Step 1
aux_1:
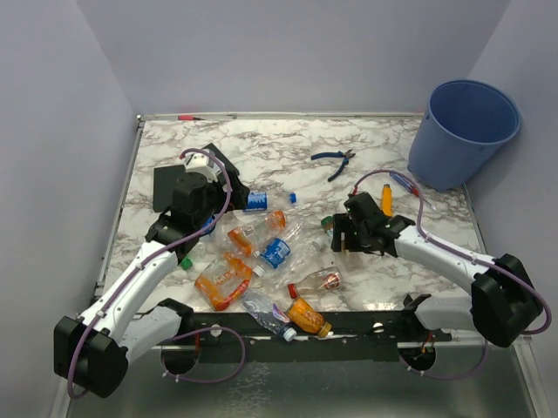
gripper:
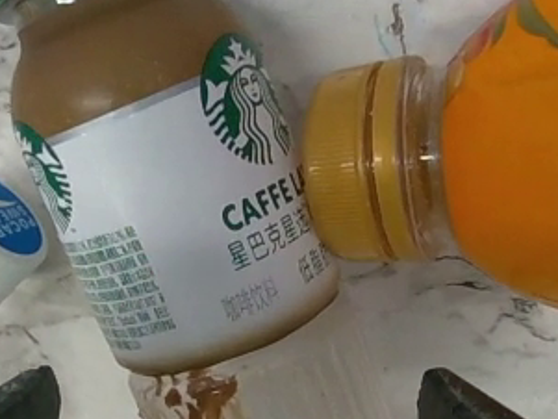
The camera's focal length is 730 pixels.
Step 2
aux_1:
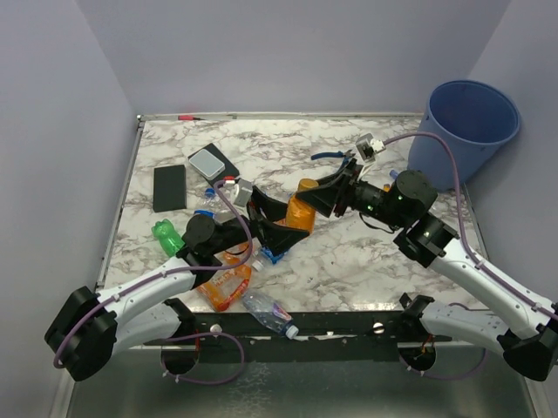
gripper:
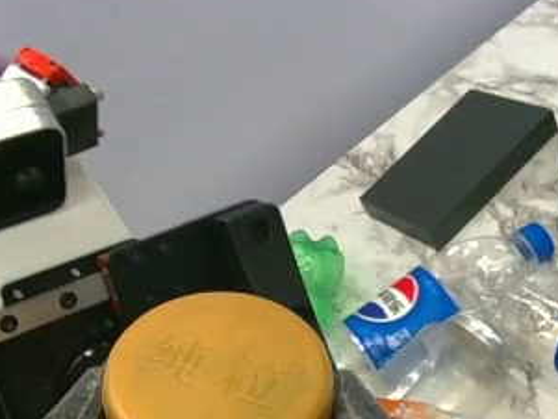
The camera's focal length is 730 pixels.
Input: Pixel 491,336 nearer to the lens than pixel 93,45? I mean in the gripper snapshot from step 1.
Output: No
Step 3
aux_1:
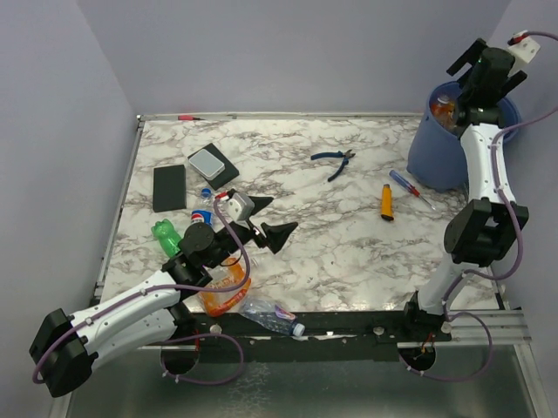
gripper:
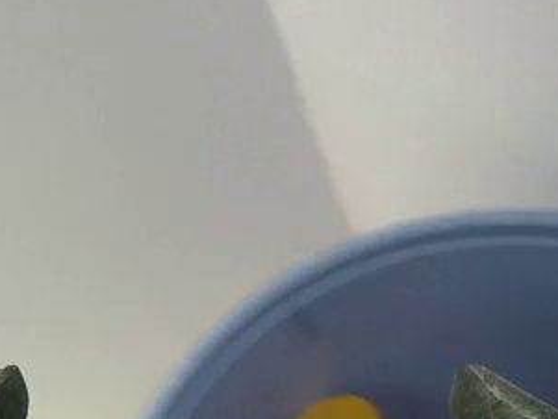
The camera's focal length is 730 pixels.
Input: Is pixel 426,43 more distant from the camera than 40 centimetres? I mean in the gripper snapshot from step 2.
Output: Yes
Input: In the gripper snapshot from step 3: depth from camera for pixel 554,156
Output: About 27.5 centimetres
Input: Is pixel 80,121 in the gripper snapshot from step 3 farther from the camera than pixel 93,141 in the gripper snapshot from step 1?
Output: Yes
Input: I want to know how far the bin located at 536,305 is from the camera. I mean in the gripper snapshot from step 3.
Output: About 25.8 centimetres
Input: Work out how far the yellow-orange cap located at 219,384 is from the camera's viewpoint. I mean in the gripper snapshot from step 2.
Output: About 11.4 centimetres
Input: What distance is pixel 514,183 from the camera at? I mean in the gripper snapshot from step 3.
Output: About 30.9 centimetres
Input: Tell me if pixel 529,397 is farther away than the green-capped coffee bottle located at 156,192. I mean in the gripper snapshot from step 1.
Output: Yes
